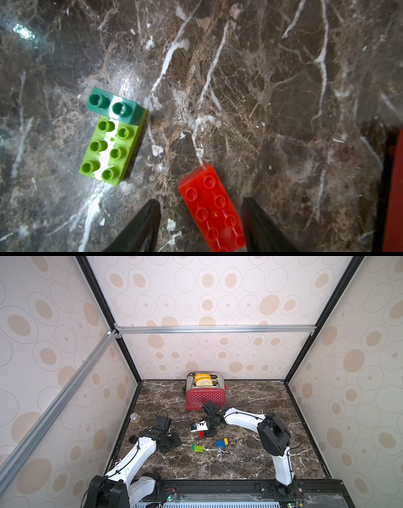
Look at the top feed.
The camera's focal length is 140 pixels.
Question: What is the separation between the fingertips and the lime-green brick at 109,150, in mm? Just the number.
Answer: 85

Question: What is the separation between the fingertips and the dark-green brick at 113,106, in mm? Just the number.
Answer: 88

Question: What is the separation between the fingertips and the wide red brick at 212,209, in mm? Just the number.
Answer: 18

